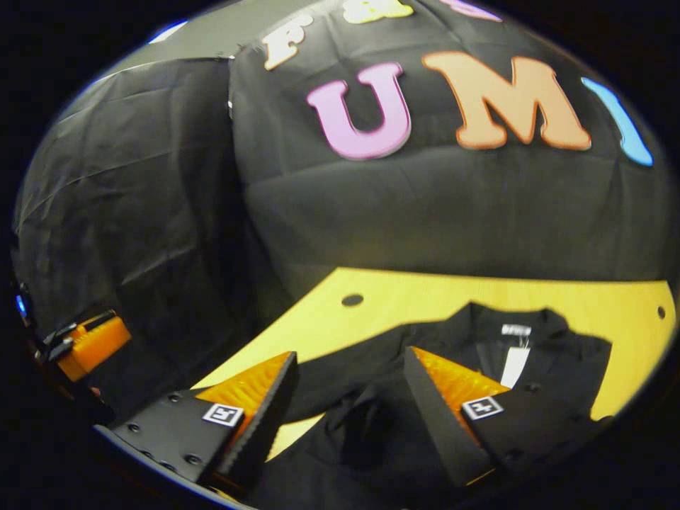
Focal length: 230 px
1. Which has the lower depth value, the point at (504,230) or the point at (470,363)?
the point at (470,363)
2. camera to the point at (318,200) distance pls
715 mm
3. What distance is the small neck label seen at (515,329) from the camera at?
307 mm
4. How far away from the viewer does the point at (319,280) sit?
880 mm
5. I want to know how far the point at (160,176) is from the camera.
632 mm
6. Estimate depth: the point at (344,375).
312 mm
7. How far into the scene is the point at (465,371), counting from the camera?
97 mm
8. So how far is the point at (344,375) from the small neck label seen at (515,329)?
312 mm
